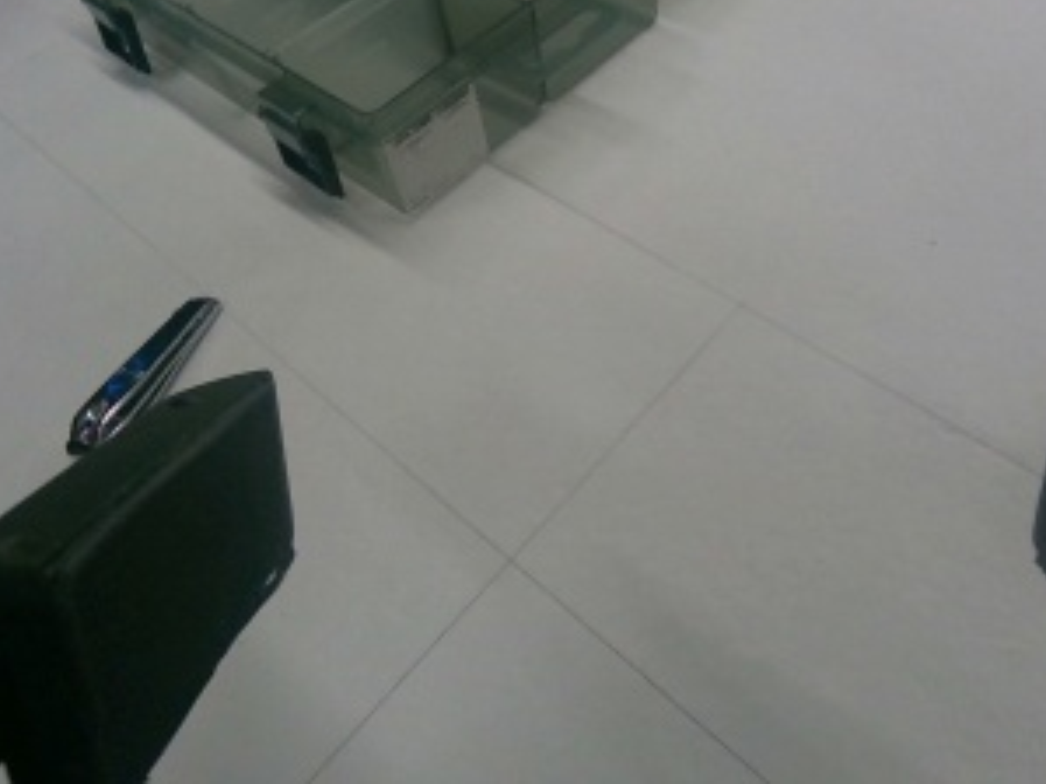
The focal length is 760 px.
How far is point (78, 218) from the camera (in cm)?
25.8
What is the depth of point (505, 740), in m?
0.160
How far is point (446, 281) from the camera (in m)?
0.227
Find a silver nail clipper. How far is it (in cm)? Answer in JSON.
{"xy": [141, 379], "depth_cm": 20.7}
